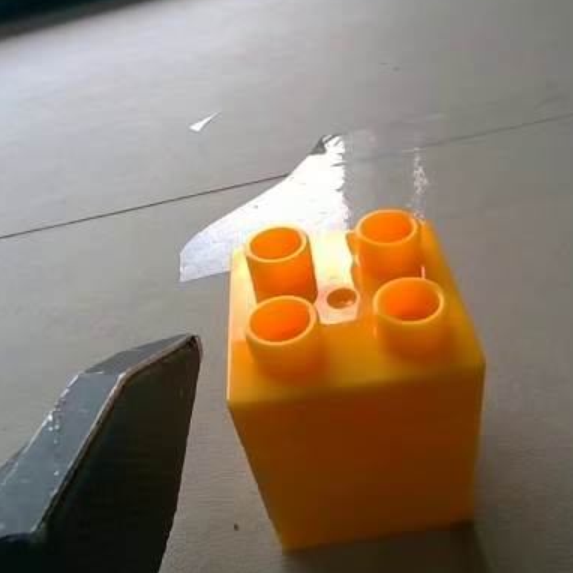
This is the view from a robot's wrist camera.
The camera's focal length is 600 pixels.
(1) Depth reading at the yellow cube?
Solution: 7.7 cm, roughly.
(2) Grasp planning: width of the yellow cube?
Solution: Around 3.3 cm, I'd say.
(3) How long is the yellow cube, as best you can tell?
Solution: close to 5.0 cm
